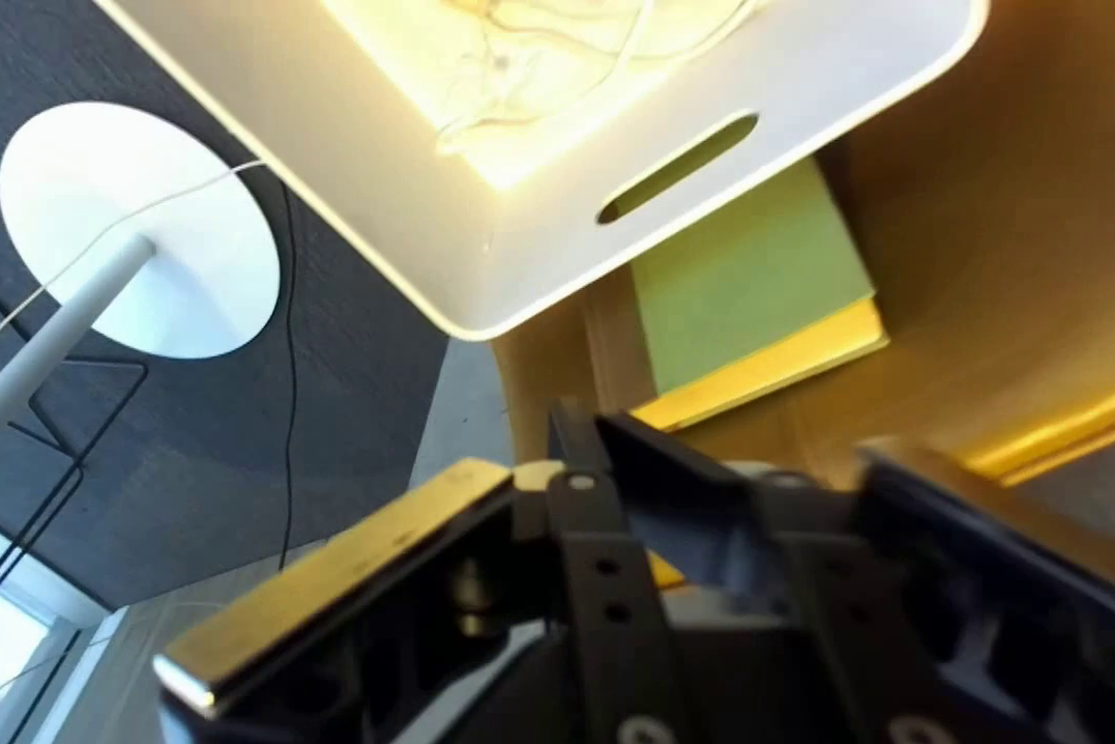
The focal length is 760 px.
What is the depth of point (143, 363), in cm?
171.1
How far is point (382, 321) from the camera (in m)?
1.51
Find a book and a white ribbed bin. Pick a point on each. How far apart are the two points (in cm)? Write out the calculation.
Book: pixel (738, 309), depth ≈ 38.3 cm
White ribbed bin: pixel (485, 250), depth ≈ 50.6 cm
Gap in the image plane ≈ 13.5 cm
Depth gap = 50.6 − 38.3 = 12.3 cm
Distance = √(gap in the image plane² + depth gap²) = √(13.5² + 12.3²) = 18.3 cm
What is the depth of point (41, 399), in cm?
186.2
